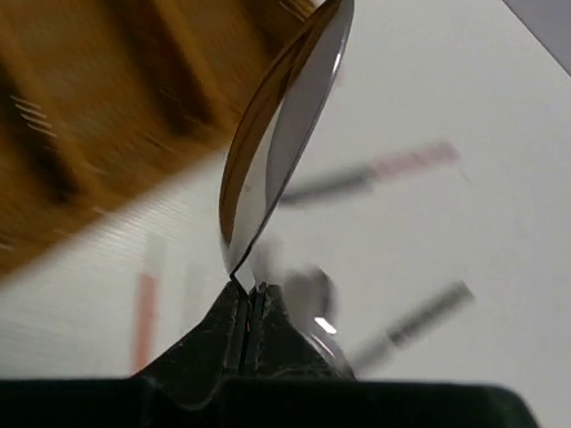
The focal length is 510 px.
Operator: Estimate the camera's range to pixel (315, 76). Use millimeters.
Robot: 128 mm from the camera.
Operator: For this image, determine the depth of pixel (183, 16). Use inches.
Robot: It's about 13.5 in away.
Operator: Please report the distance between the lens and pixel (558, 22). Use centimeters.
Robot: The depth is 59.0 cm.
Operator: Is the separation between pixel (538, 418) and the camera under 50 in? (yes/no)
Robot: yes
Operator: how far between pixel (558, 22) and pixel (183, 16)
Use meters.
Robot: About 0.461 m.
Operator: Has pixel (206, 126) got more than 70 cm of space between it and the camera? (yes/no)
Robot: no
